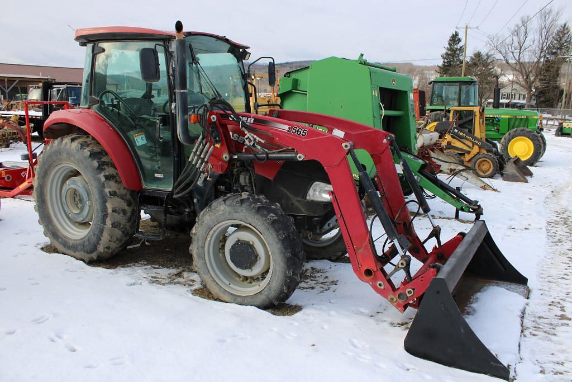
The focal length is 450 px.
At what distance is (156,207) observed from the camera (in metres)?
4.50

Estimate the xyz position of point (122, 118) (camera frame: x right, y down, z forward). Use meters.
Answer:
(-1.67, -0.74, 4.55)

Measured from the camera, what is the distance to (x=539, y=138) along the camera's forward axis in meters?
13.2

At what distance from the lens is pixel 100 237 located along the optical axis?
444cm

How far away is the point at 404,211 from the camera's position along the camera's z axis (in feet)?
13.3

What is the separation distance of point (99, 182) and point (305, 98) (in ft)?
13.1

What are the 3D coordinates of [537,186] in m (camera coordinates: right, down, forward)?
(5.77, -0.10, 10.24)

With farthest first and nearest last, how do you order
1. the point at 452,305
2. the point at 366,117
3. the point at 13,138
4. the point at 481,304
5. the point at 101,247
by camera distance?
the point at 13,138 > the point at 366,117 > the point at 101,247 > the point at 481,304 > the point at 452,305

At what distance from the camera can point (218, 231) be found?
12.5ft

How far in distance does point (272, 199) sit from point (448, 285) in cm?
172

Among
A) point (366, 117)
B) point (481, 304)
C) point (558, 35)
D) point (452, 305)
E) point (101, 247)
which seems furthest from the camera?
point (558, 35)

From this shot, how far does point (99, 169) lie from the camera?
4395 millimetres

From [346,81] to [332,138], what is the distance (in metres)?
3.60

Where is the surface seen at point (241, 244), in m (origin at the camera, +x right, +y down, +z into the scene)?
(-0.38, 0.45, 3.72)

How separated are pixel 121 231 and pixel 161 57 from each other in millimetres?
1757

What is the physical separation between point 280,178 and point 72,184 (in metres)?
2.30

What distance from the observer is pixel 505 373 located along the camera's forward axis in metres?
2.76

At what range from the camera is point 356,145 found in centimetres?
391

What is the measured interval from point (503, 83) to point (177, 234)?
81.1 metres

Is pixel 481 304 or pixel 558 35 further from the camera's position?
pixel 558 35

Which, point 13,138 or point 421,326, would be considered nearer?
point 421,326

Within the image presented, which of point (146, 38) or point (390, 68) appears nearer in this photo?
point (146, 38)

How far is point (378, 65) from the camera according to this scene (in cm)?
712
